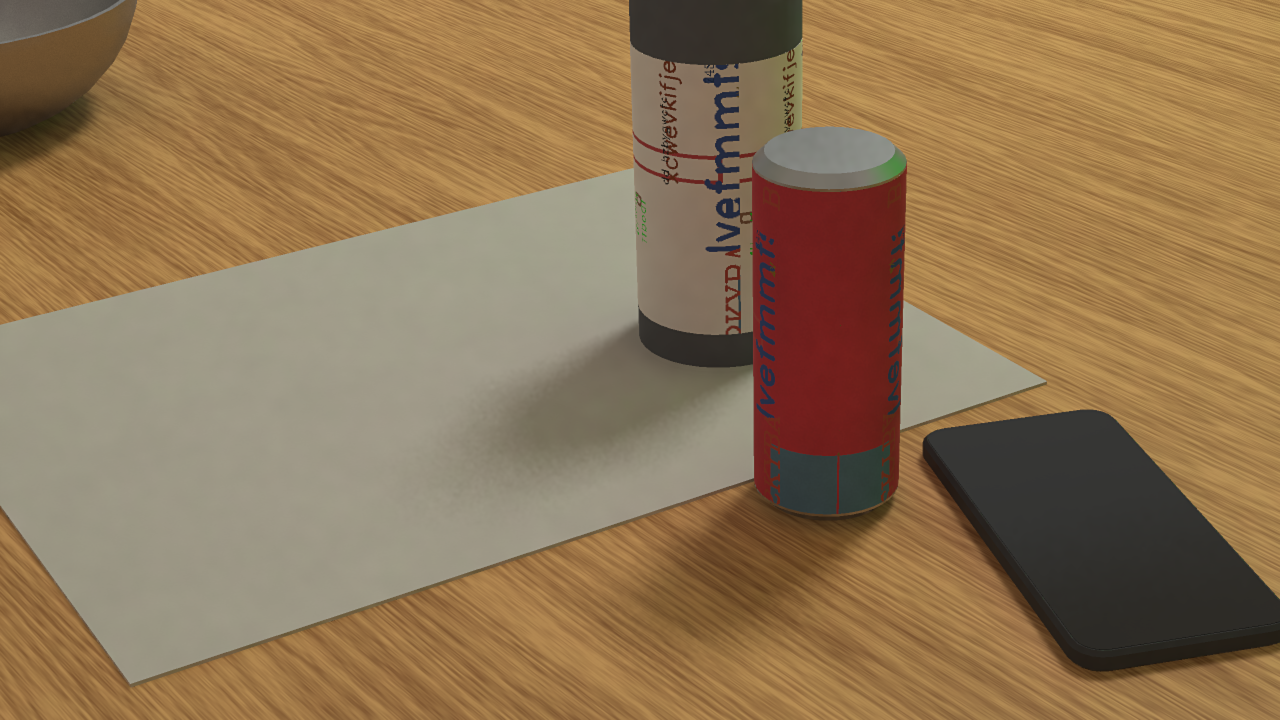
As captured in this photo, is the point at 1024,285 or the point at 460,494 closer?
the point at 460,494

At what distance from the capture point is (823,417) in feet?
2.602

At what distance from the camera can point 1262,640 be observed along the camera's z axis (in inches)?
28.94

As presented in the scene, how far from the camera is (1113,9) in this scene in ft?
4.423

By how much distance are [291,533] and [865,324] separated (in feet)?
0.723

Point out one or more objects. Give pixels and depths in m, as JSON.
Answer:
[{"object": "can", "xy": [827, 320], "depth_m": 0.776}]

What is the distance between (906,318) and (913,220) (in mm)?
112

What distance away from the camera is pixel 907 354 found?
0.936m

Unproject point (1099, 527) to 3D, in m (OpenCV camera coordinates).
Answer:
(0.161, 0.059, 0.793)

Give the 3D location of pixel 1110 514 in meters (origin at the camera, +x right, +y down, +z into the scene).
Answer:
(0.166, 0.055, 0.801)

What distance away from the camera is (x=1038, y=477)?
82.6 cm

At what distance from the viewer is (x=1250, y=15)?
133.0cm

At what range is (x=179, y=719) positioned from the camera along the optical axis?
28.29 inches

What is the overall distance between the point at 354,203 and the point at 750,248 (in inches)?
10.68

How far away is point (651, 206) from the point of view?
2.995 ft

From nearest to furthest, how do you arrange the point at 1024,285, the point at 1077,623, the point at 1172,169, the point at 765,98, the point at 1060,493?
the point at 1077,623, the point at 1060,493, the point at 765,98, the point at 1024,285, the point at 1172,169

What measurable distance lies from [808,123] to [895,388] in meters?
0.408

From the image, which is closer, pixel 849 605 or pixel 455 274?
pixel 849 605
